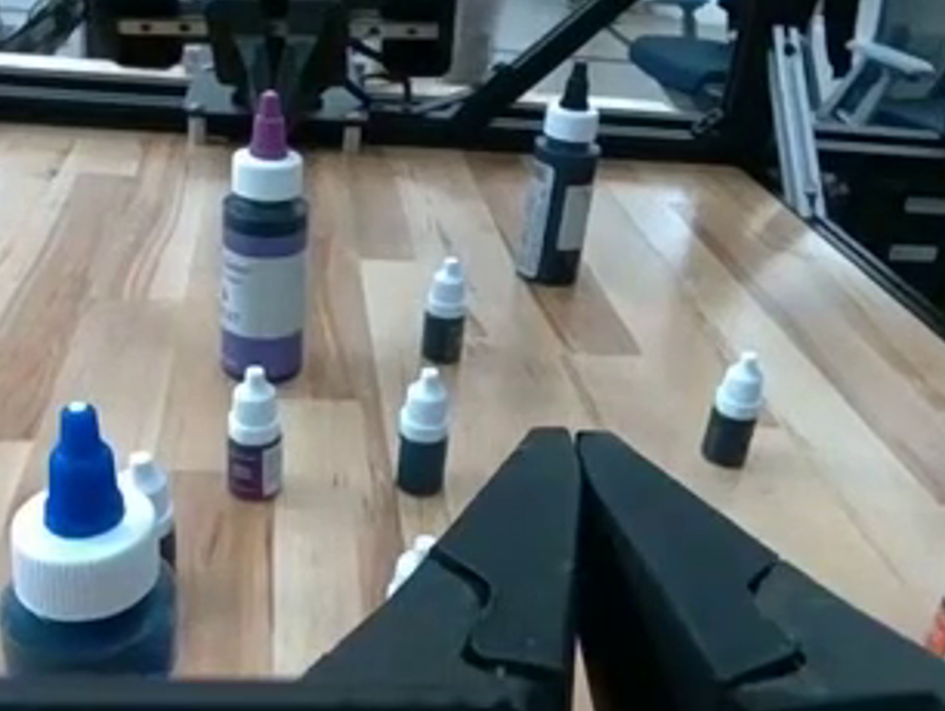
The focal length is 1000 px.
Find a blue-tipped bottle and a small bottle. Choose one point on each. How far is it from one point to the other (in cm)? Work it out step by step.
Blue-tipped bottle: at (88, 604), depth ≈ 19.1 cm
Small bottle: at (566, 146), depth ≈ 51.8 cm
Offset in the image plane ≈ 18.2 cm
Depth offset = 51.8 - 19.1 = 32.7 cm
Straight-line distance = √(offset in the image plane² + depth offset²) = √(18.2² + 32.7²) = 37.4 cm
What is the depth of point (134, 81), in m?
0.72
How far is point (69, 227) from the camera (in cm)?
54.4
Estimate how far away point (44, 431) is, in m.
0.38
